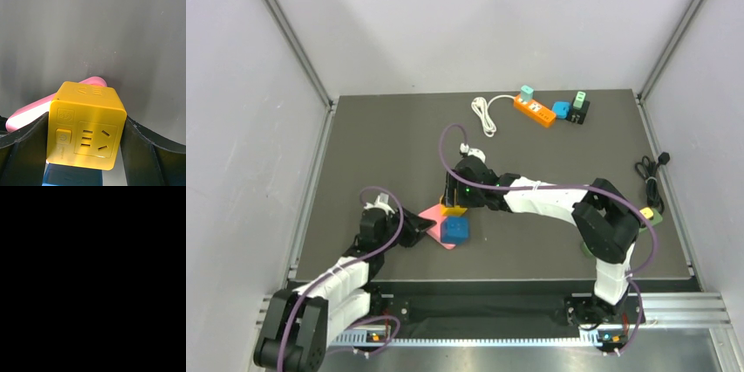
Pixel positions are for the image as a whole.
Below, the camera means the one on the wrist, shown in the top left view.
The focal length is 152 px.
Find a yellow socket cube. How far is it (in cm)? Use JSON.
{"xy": [87, 124], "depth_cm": 11.5}
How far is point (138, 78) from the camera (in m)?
0.178
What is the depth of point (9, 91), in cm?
28.8
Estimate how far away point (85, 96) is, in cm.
12.5
